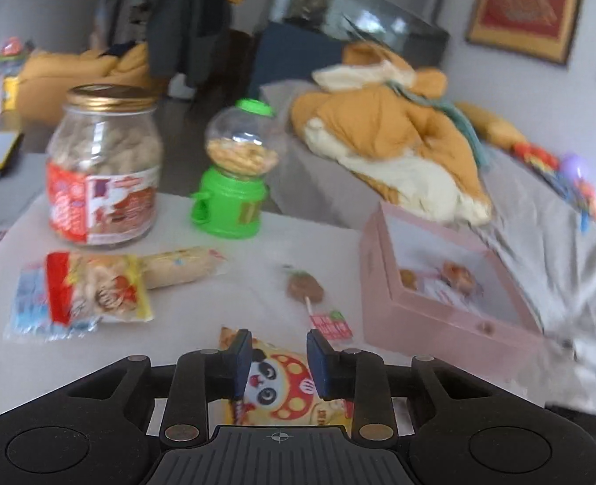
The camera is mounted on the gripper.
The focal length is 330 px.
Checking: how far is the yellow panda snack bag at 278,389 from my camera right now in centimeters? Number only.
19.3
what depth is pixel 88,232 at
I need it in centimeters. Number only.
25.9
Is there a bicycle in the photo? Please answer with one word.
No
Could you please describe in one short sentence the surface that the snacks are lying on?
The snacks are lying on a white tabletop.
Depth of the point at 104,167 from the viewer in centimeters? Number only.
24.1
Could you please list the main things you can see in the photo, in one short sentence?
I can see a jar with a gold lid, a green dispenser, several packaged snacks, a lollipop, a pink box and a large orange and white plush toy.
